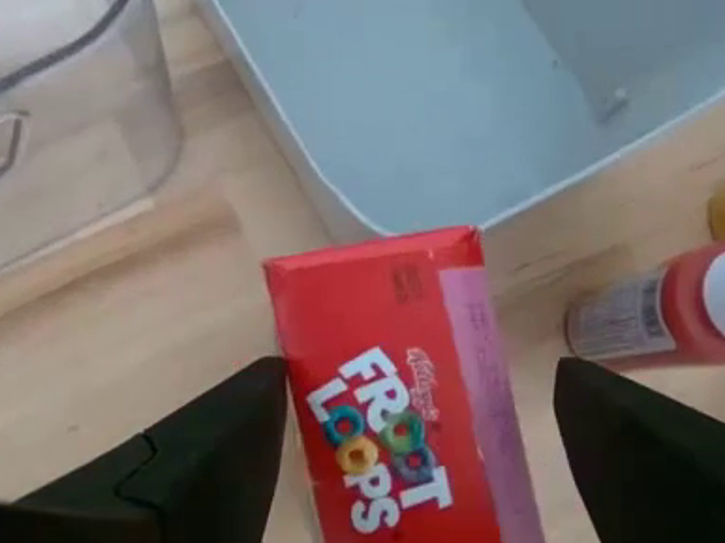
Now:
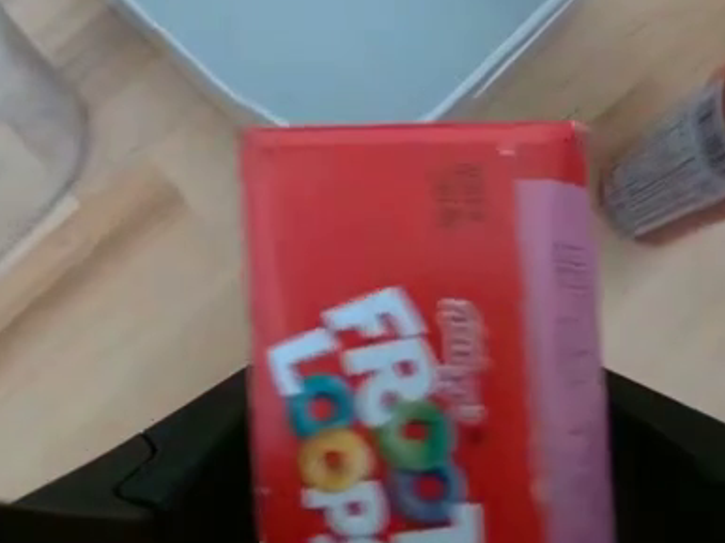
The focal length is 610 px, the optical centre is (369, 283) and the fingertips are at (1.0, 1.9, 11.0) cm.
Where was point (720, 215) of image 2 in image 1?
[648, 364]
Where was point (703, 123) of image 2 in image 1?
[646, 294]
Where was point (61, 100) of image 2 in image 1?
[166, 119]
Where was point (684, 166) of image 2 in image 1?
[627, 320]
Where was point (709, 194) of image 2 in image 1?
[639, 346]
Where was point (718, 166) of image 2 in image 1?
[649, 328]
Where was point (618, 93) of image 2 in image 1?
[599, 247]
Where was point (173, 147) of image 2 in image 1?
[243, 184]
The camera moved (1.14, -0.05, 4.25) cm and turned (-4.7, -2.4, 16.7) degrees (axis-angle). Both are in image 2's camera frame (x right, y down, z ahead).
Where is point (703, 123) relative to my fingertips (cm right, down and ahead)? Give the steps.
In image 1: (646, 294)
Lens distortion: small
Corrected for the turn = (646, 294) rotated by (4.7, 2.4, -16.7) degrees = (663, 158)
Disparity in x = 663 - 703 = -40 px
Pixels from centre = 663 - 369 = 294 px
Depth = (focal length * move right - pixels from centre * move ahead) / disparity = (610 * 1.14 - 294 * 4.25) / (-40) = (695.4 - 1249.5) / (-40) = -554.1 / (-40) = 13.9 cm
Right of the camera = (x - centre x) * depth / focal length = (703 - 369) * 13.9 / 610 = 7.6 cm
Down from the camera = (y - centre y) * depth / focal length = (123 - 283) * 13.9 / 610 = -3.6 cm
From the fingertips = (right, down, depth) - fingertips = (7.6, -3.6, 13.9) - (1.0, 1.9, 11.0) = (6.6, -5.5, 2.9) cm
Between the fingers? no
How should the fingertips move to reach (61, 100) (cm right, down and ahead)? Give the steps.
In image 1: (166, 119)
Lens distortion: small
Corrected for the turn = (166, 119) rotated by (4.7, 2.4, -16.7) degrees = (144, 130)
Disparity in x = 144 - 61 = 83 px
Pixels from centre = 144 - 369 = -225 px
Depth = (focal length * move right - pixels from centre * move ahead) / disparity = (610 * 1.14 - (-225) * 4.25) / 83 = (695.4 - (-956.25)) / 83 = 1651.65 / 83 = 19.9 cm
Right of the camera ≈ -10.2 cm
Down from the camera ≈ -6.0 cm
From the fingertips = (right, down, depth) - fingertips = (-10.2, -6.0, 19.9) - (1.0, 1.9, 11.0) = (-11.2, -7.9, 8.9) cm
Between the fingers? no
